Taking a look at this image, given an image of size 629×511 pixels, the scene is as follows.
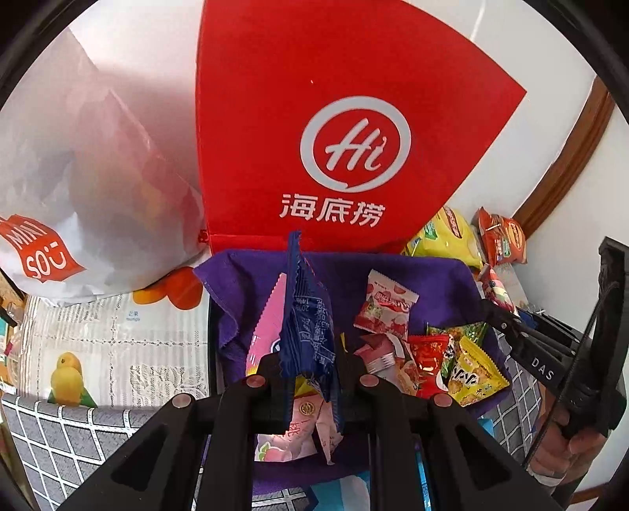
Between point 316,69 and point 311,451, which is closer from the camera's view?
point 316,69

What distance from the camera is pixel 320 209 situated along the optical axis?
8.17 inches

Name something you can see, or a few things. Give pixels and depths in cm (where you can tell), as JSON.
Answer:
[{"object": "purple cloth", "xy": [256, 283], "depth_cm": 24.4}, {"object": "dark blue snack packet", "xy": [307, 314], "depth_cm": 9.4}, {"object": "red paper bag", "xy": [334, 137], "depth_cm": 14.7}, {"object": "white plastic bag", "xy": [79, 177]}]

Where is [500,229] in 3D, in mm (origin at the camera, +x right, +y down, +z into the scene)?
(394, -90, 380)

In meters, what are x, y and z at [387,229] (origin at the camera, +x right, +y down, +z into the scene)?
(0.079, -0.045, 0.238)

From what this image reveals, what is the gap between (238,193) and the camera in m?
0.179

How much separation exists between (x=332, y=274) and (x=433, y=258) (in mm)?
144

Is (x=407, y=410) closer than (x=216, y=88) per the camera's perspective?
Yes

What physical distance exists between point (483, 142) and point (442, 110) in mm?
56

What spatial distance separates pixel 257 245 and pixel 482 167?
40.8 cm

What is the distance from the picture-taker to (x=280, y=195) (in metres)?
0.189

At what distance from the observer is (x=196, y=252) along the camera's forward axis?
24.9 cm

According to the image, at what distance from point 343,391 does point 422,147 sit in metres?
0.177

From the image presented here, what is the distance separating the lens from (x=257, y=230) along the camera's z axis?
0.219m

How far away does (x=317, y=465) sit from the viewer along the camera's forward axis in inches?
5.75

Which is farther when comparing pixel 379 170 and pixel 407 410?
pixel 379 170

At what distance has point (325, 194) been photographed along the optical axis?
193 mm

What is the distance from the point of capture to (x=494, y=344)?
0.236m
